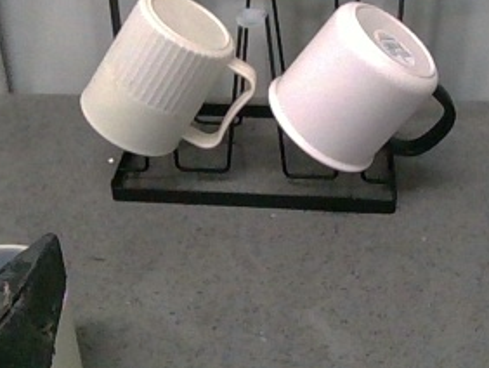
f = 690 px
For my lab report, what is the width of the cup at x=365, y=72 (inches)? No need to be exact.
Something like 4 in.
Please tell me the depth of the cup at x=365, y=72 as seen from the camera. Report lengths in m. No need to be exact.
Approximately 0.45 m.
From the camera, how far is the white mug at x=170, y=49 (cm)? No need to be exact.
Roughly 46 cm from the viewpoint.
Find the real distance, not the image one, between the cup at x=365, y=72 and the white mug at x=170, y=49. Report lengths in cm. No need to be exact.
About 13 cm.
